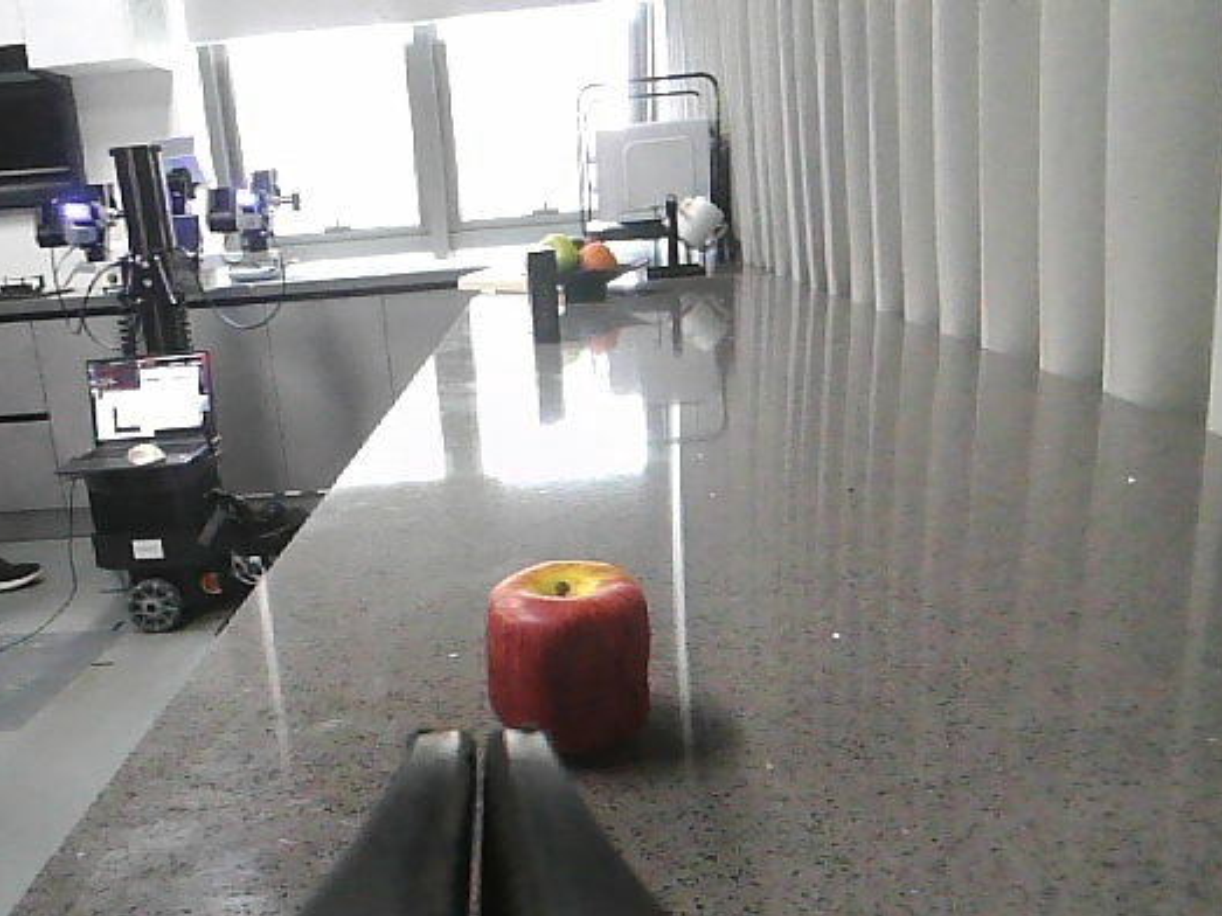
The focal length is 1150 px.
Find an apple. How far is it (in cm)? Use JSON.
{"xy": [571, 653], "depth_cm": 40.5}
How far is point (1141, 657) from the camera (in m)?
0.48
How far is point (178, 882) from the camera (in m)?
0.38
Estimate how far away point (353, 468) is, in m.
0.98
